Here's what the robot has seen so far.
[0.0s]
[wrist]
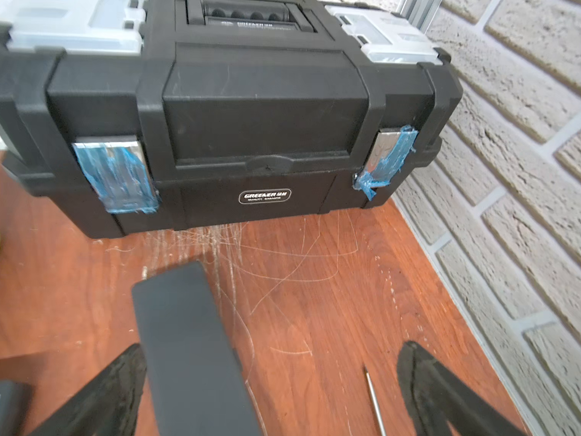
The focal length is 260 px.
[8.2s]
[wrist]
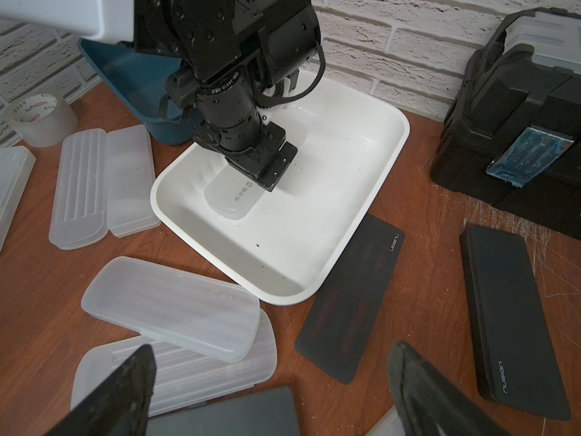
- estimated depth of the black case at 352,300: 12.5 inches
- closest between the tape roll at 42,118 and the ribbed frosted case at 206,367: the ribbed frosted case
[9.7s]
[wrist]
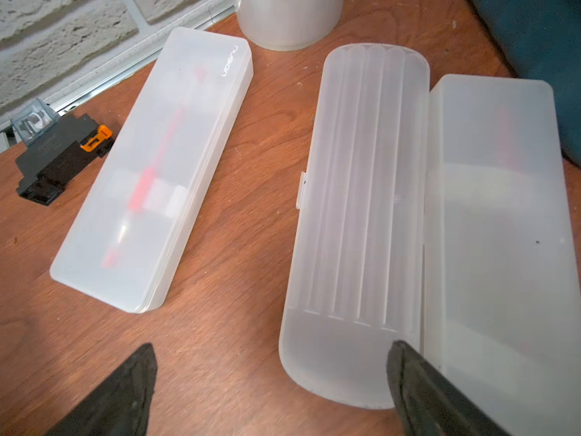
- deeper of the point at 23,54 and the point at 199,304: the point at 23,54
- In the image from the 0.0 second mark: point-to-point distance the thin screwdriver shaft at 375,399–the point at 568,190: 10.0 inches
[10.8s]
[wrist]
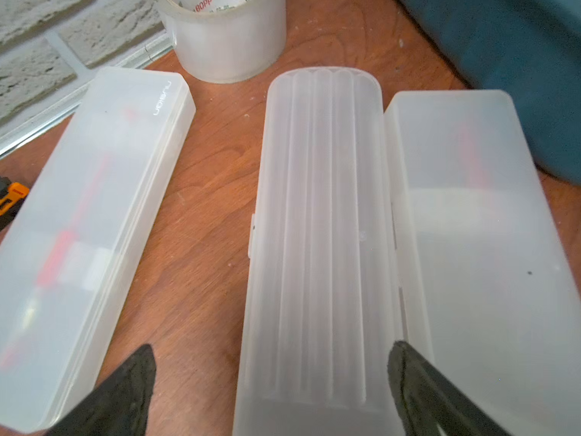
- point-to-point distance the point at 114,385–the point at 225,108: 7.1 inches
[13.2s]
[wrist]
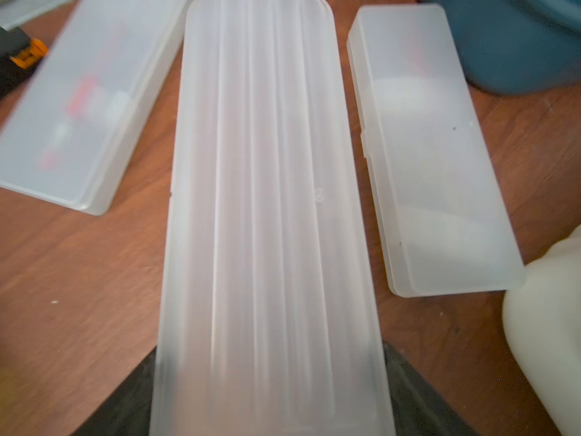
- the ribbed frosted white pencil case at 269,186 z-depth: 4.3 inches
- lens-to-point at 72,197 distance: 6.0 inches
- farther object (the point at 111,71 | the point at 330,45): the point at 111,71
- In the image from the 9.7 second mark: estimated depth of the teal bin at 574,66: 6.8 inches
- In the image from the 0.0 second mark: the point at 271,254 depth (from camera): 12.4 inches
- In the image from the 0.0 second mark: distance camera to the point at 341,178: 11.4 inches
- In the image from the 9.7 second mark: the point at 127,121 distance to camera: 7.4 inches
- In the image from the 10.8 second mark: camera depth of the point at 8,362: 4.9 inches
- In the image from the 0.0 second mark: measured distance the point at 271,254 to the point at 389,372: 6.7 inches
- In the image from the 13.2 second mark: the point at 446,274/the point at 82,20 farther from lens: the point at 82,20
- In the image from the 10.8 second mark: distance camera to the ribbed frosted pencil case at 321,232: 5.7 inches
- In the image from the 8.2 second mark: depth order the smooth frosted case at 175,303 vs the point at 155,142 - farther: the point at 155,142
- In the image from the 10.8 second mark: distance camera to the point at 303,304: 5.2 inches
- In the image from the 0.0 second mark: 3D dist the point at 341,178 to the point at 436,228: 7.2 inches
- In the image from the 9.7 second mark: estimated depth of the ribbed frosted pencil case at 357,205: 6.5 inches
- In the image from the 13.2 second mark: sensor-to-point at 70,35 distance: 7.2 inches
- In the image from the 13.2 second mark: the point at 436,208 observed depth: 6.4 inches
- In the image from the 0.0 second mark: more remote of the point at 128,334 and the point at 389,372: the point at 389,372
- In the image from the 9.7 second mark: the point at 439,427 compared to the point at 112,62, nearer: the point at 439,427
